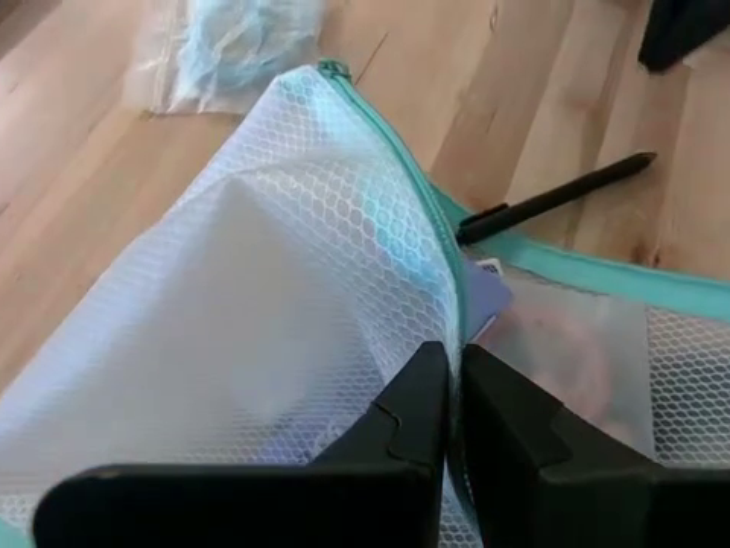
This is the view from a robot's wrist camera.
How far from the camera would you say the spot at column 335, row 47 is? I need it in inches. 12.2 in.
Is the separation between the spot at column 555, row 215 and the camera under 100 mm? Nope.
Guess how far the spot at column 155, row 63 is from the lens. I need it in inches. 11.8 in.
